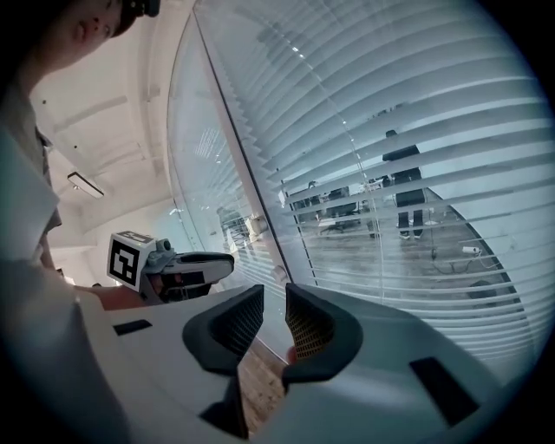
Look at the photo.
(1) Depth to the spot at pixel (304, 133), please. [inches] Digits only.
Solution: 6.4
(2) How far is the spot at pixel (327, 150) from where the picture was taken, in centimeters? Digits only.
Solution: 15.0
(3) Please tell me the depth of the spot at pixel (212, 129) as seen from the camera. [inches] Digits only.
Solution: 12.9
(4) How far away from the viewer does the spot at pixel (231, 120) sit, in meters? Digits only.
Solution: 0.224
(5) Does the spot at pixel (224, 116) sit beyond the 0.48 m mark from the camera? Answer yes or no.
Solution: No
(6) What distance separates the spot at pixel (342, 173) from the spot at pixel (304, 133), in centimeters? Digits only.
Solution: 7.7
